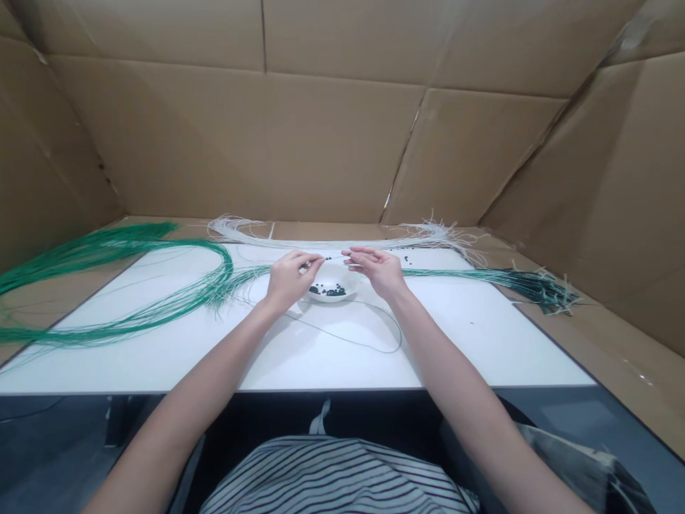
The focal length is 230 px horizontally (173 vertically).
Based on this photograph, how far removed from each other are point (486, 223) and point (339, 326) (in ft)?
2.380

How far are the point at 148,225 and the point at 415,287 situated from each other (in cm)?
69.0

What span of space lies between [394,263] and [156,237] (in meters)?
0.572

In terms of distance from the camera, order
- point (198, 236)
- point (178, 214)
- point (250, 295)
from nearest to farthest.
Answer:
1. point (250, 295)
2. point (198, 236)
3. point (178, 214)

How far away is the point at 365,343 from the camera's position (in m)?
0.341

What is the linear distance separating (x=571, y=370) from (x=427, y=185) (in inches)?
23.26

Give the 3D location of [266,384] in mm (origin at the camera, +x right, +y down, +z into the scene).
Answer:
(-95, 209, 270)

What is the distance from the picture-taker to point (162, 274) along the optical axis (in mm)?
413

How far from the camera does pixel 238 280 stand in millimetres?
417

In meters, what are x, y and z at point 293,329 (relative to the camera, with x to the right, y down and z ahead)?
(-0.078, 0.150, 0.349)

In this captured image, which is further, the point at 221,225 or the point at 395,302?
the point at 221,225

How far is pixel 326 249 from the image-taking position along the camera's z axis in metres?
0.562

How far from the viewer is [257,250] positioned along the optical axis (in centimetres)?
52.8

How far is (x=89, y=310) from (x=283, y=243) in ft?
1.275

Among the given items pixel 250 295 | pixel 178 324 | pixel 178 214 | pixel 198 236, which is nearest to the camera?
pixel 178 324

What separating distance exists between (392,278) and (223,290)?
295mm

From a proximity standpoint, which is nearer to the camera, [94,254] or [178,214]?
[94,254]

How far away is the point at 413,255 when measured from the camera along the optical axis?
0.604 metres

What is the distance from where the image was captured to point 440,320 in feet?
1.370

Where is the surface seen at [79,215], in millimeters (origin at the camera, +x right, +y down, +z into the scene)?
(-631, -132, 472)

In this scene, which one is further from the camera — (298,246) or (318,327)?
(298,246)

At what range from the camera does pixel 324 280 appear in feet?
1.489

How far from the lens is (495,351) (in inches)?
14.33
